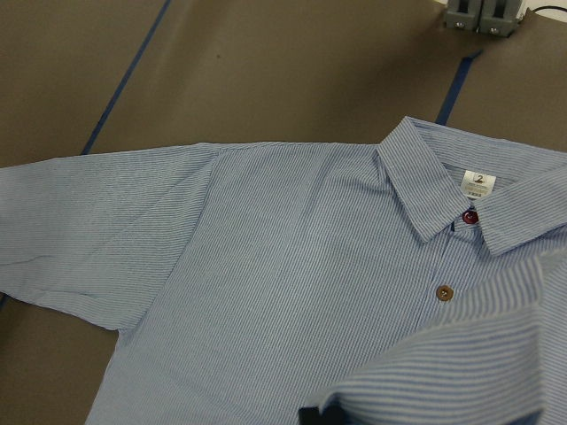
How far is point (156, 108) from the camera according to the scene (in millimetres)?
510

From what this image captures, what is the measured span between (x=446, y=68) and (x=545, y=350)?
29.7 cm

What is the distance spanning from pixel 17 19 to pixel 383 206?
2.143ft

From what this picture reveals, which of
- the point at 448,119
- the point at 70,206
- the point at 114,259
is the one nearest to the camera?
the point at 448,119

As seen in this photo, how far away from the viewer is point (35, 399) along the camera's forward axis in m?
0.441

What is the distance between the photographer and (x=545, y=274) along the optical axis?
21.3 centimetres

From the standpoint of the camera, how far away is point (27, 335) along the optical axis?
1.539ft

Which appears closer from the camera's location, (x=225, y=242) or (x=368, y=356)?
(x=368, y=356)

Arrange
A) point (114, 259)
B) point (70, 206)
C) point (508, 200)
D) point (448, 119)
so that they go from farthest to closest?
point (70, 206)
point (114, 259)
point (448, 119)
point (508, 200)

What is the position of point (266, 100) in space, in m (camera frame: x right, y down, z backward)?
(-0.021, -0.126, -0.464)

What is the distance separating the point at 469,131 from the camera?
1.268 ft

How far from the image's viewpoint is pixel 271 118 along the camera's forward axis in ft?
1.496

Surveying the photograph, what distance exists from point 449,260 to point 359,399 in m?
0.234

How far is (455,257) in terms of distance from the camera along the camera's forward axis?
1.173 ft

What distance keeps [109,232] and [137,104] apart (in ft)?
0.554

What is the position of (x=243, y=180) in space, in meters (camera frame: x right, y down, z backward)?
(-0.045, -0.033, -0.441)

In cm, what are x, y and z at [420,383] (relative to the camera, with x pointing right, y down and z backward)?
(5.4, 6.9, -16.2)

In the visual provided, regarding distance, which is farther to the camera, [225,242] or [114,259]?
[114,259]

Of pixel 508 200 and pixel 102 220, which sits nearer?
pixel 508 200

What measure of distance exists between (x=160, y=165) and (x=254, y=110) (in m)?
0.127

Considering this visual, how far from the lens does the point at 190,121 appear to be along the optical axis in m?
0.488

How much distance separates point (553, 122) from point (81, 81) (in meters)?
0.565

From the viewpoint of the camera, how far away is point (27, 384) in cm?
45.0
